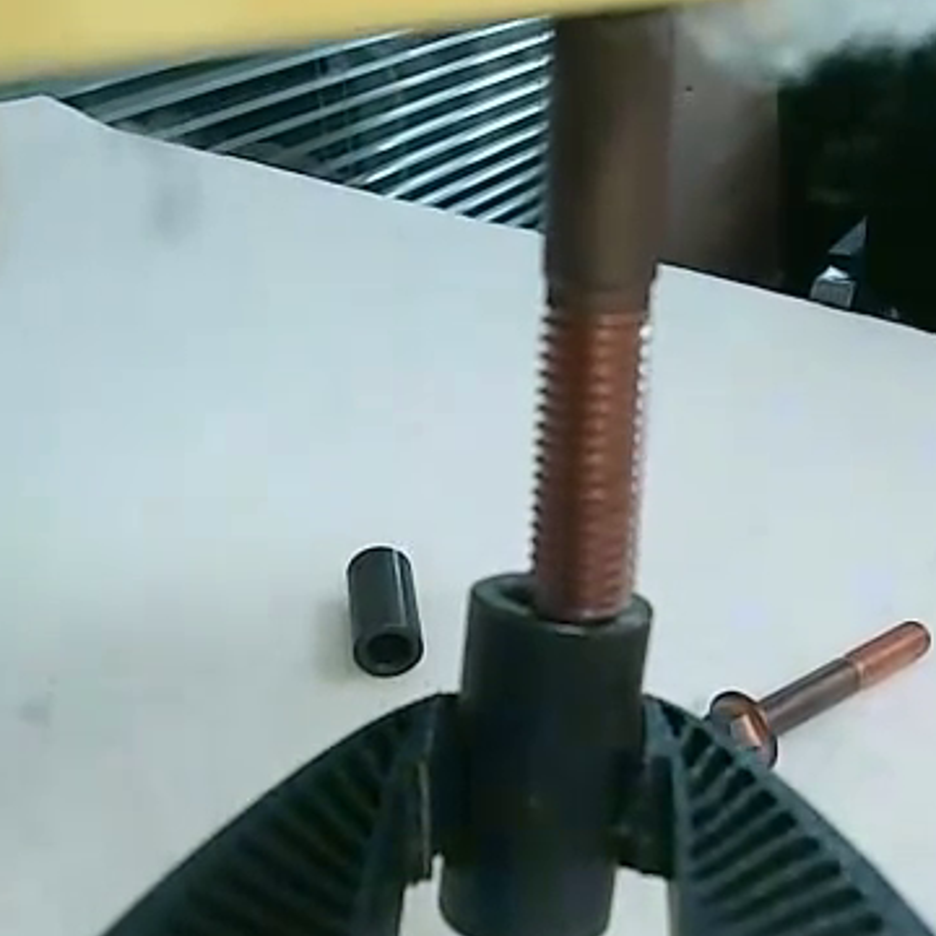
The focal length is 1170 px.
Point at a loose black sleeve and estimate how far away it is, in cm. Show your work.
Position in the image: (386, 612)
Edge pixels: (348, 615), (418, 608)
Size in pixels = sqrt((418 - 348)**2 + (615 - 608)**2) = 70 px
Actual size ~ 1.8 cm
Distance = focal length * actual size / size in pixels = 1170 * 1.8 / 70 = 30.1 cm
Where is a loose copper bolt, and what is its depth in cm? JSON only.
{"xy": [830, 685], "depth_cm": 29.2}
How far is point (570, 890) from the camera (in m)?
0.129
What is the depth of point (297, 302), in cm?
51.0
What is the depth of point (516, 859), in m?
0.126
